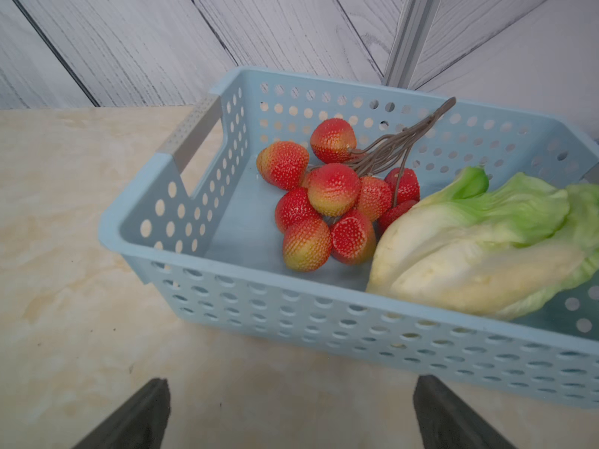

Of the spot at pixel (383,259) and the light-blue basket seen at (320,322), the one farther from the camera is the spot at pixel (383,259).
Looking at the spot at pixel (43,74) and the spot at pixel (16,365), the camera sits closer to the spot at pixel (16,365).
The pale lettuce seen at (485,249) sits 0.14 metres from the camera.
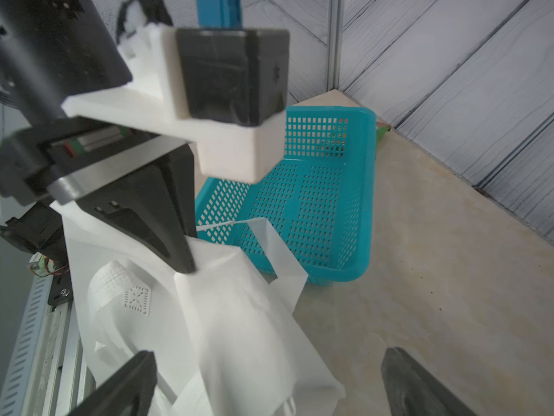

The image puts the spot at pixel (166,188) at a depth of 0.13 metres.
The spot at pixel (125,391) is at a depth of 0.07 metres.
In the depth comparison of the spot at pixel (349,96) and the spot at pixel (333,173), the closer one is the spot at pixel (333,173).
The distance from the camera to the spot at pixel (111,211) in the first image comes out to 0.10 metres.
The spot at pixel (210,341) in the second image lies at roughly 0.13 metres from the camera.
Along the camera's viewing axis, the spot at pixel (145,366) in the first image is 0.14 metres out.
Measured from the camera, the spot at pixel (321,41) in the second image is 0.66 metres away.
